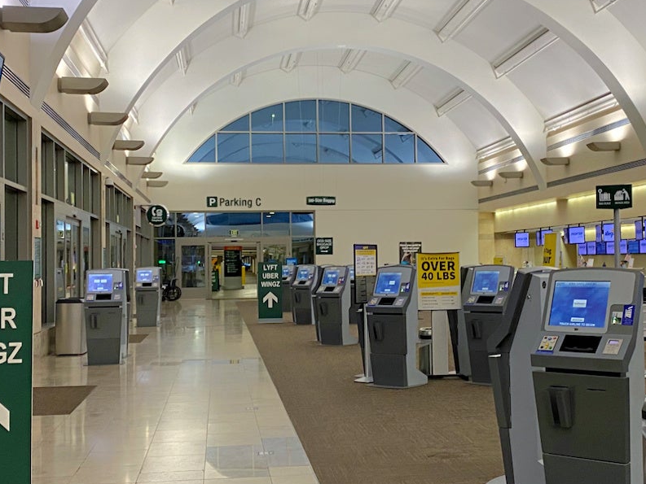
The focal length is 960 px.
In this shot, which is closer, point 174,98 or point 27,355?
point 27,355

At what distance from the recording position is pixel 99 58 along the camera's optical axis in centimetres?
1764

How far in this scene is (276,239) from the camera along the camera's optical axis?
33.5 metres

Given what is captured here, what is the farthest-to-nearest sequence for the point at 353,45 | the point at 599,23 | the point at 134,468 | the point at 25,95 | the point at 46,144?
the point at 353,45, the point at 599,23, the point at 46,144, the point at 25,95, the point at 134,468

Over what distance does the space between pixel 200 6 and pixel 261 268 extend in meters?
5.79

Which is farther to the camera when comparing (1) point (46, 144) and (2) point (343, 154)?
(2) point (343, 154)

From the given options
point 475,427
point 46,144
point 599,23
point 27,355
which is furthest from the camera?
point 599,23

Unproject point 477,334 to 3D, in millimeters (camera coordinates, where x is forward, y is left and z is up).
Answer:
(10130, -1641, -982)

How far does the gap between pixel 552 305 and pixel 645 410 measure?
1.00 metres

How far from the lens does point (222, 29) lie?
2425cm

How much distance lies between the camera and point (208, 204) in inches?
1295

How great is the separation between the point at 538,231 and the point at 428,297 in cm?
1881

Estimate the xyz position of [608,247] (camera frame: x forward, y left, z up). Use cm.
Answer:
(2368, -711, -14)

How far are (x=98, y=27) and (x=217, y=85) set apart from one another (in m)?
12.0

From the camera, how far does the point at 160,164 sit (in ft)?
107

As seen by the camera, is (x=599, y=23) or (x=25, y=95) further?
(x=599, y=23)

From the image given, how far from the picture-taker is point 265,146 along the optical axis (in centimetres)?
3310

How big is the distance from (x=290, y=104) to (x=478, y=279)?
2352 centimetres

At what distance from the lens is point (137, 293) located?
20685 mm

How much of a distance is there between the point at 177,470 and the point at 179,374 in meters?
5.23

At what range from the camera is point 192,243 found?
110ft

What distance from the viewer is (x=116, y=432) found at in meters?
7.70

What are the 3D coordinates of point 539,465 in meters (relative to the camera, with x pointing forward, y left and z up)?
(5.52, -1.25, -1.29)
